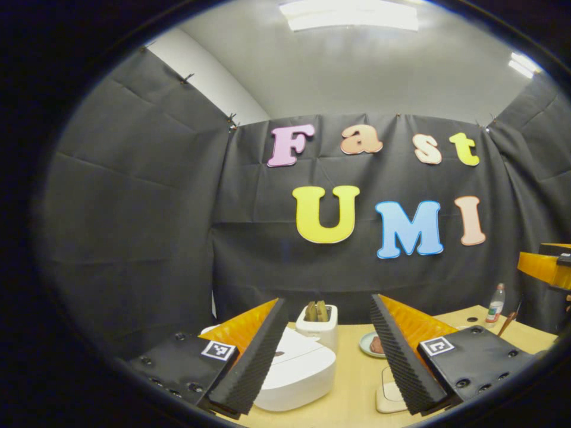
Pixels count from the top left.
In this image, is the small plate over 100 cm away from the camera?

No

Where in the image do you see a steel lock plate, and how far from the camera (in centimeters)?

I can't spot any steel lock plate.

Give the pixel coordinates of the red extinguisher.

There isn't a red extinguisher in this view.

